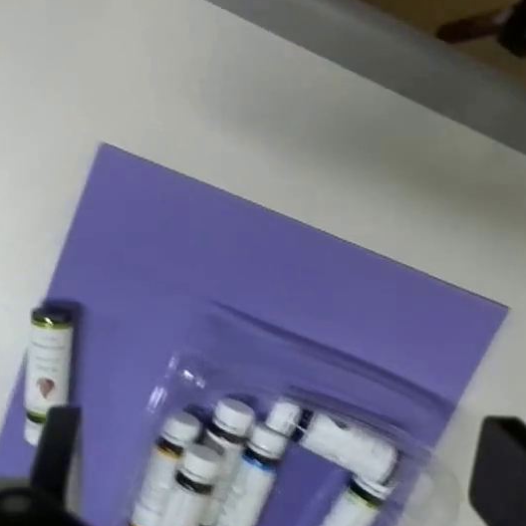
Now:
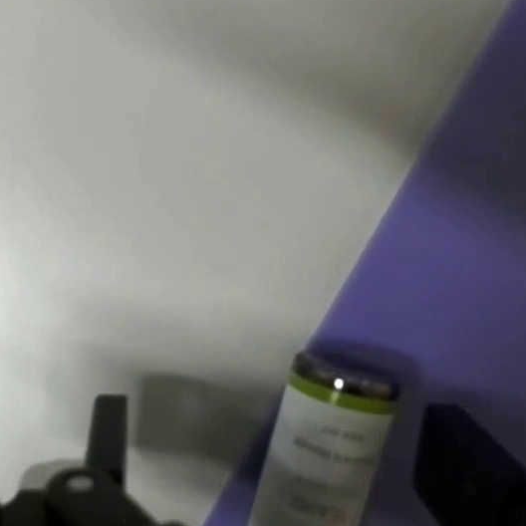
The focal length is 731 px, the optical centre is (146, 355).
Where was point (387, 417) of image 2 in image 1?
[68, 329]
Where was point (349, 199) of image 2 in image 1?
[49, 245]
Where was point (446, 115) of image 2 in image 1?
[81, 208]
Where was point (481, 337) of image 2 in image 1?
[114, 293]
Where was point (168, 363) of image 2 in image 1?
out of view
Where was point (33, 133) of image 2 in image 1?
out of view
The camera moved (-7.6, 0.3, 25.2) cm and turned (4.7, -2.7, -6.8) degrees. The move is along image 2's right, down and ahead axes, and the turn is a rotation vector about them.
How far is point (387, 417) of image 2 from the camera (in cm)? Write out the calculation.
In image 1: (68, 329)
Lens distortion: small
Without the rotation = (68, 329) rotated by (-4.7, 2.7, 6.8) degrees = (103, 382)
Shift in x = 103 − 387 = -284 px
Pixels from centre = 103 − 146 = -43 px
Depth = (focal length × move right − pixels from centre × move ahead) / shift = (731 × (-7.6) − (-43) × 25.2) / (-284) = (-5555.6 − (-1083.6)) / (-284) = -4472 / (-284) = 15.7 cm
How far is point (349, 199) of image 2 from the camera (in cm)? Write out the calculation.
In image 1: (49, 245)
Lens distortion: small
Without the rotation = (49, 245) rotated by (-4.7, 2.7, 6.8) degrees = (95, 297)
Shift in x = 95 − 349 = -254 px
Pixels from centre = 95 − 146 = -51 px
Depth = (focal length × move right − pixels from centre × move ahead) / shift = (731 × (-7.6) − (-51) × 25.2) / (-254) = (-5555.6 − (-1285.2)) / (-254) = -4270.4 / (-254) = 16.8 cm
